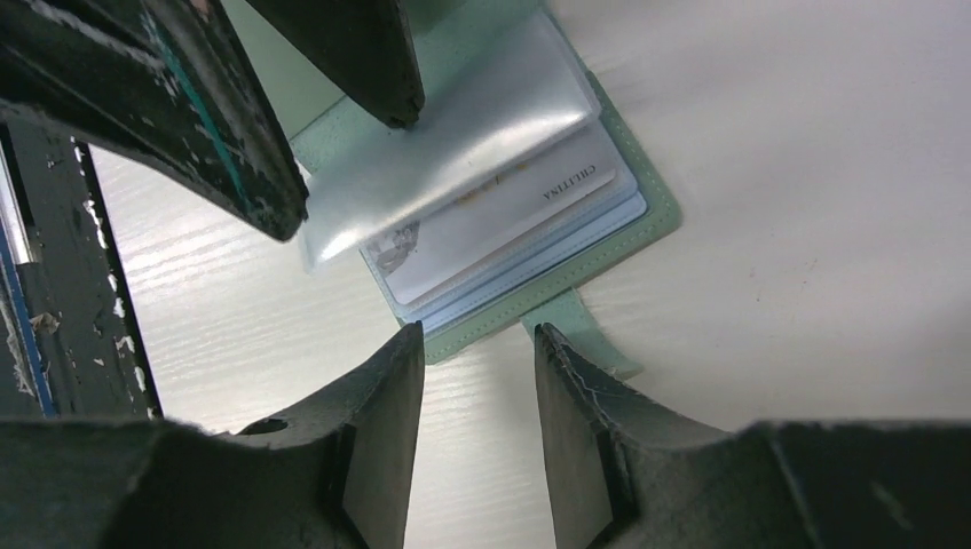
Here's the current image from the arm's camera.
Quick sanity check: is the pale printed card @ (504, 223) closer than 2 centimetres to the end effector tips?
nope
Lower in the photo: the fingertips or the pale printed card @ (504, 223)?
the fingertips
